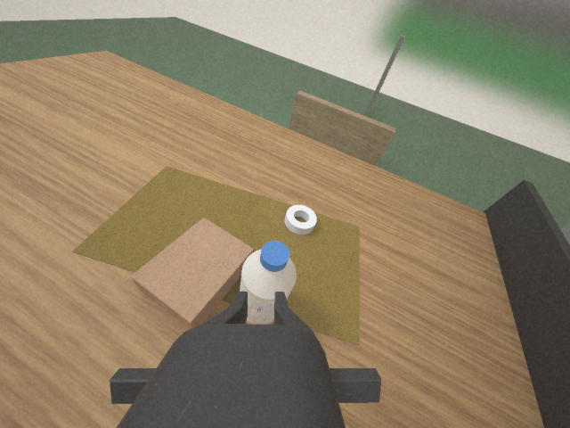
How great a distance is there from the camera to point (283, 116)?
252.5 cm

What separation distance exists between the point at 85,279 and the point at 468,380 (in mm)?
558

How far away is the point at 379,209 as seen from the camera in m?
0.531

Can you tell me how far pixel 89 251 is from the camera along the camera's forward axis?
332mm

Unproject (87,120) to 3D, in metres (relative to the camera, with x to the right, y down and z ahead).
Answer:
(-0.481, -0.227, 0.540)

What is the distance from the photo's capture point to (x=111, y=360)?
0.256 m

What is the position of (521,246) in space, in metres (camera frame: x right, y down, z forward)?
(0.487, 0.067, 0.456)

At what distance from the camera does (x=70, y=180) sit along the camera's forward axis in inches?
16.26

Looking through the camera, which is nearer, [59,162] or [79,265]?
[79,265]

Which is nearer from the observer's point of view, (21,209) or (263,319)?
(263,319)

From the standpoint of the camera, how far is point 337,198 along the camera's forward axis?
1.738 ft

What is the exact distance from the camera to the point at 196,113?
0.663 meters

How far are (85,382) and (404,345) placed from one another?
1.331ft

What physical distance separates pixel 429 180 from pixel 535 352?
7.240 ft

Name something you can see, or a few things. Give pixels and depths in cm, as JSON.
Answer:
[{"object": "box", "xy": [193, 272], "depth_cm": 29.7}, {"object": "bottle", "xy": [266, 280], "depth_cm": 23.5}]

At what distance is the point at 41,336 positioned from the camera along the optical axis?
0.847 feet

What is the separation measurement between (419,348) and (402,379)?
58 mm

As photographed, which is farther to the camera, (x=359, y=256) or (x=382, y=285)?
(x=359, y=256)
